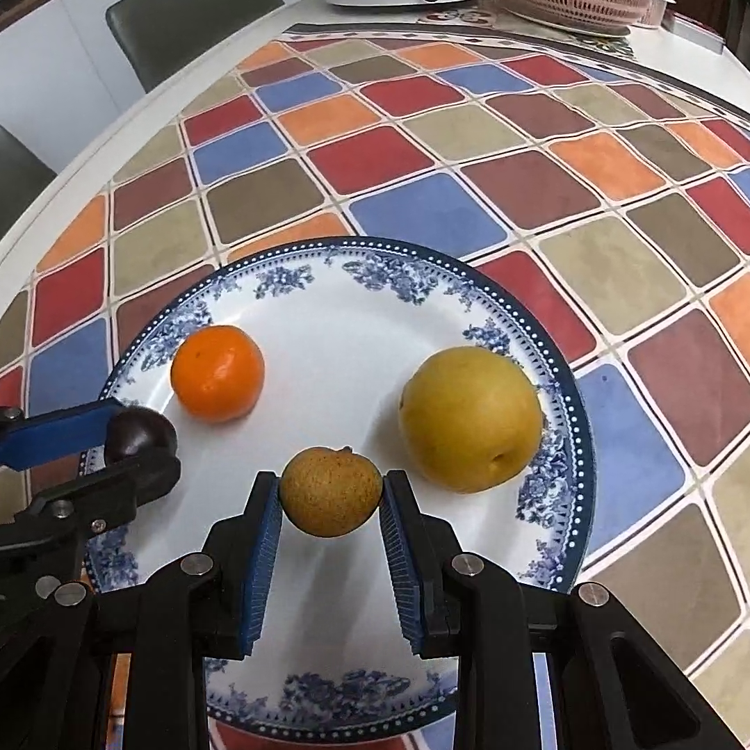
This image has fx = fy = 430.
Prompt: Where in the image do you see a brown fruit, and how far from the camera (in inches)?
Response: [331, 492], 4.2 inches

